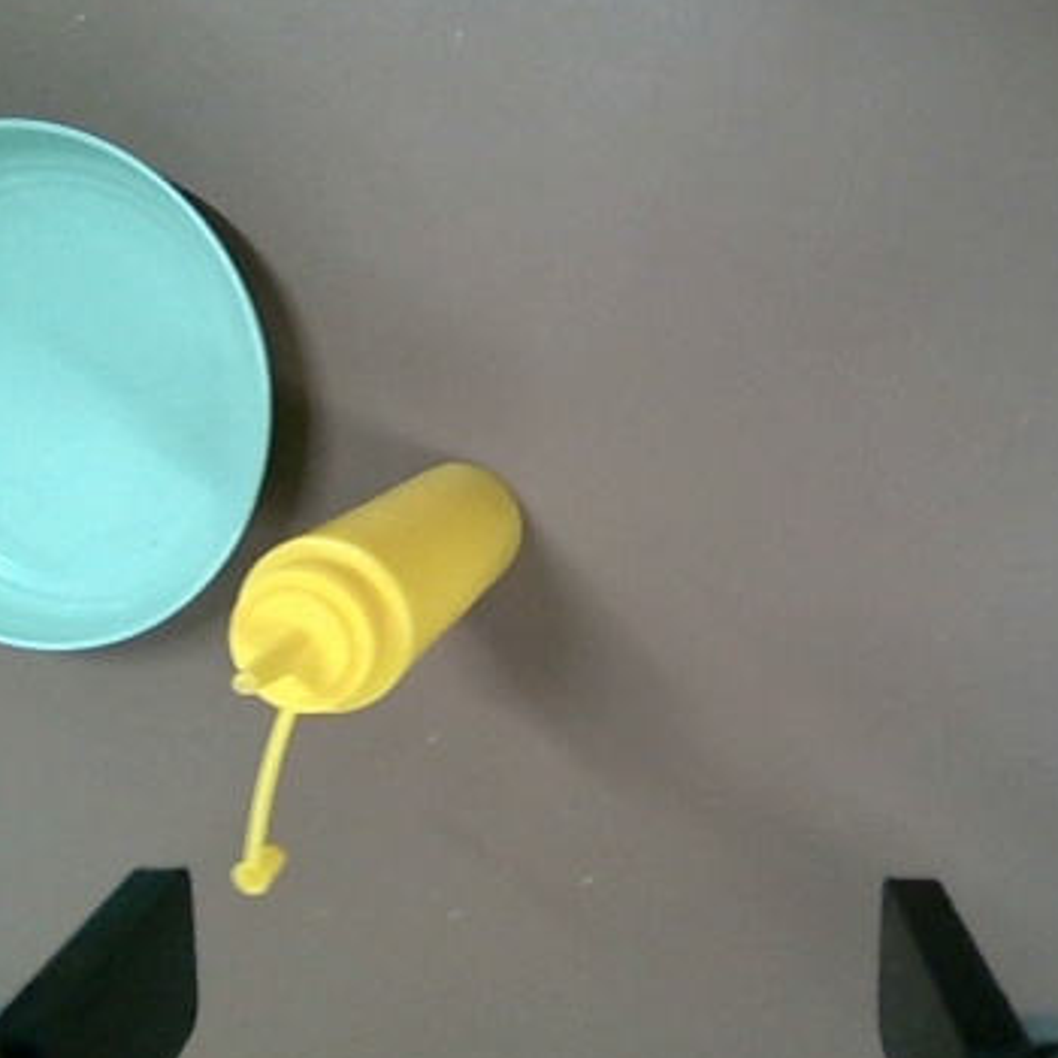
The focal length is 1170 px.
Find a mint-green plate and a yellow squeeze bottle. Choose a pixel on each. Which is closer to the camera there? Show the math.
Mint-green plate: pixel (34, 358), depth ~ 45.5 cm
Yellow squeeze bottle: pixel (352, 600), depth ~ 29.5 cm
Comparison: 29.5 < 45.5
Answer: yellow squeeze bottle
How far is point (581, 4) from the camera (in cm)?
40.2
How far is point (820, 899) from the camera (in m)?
0.43
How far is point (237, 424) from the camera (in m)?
0.44
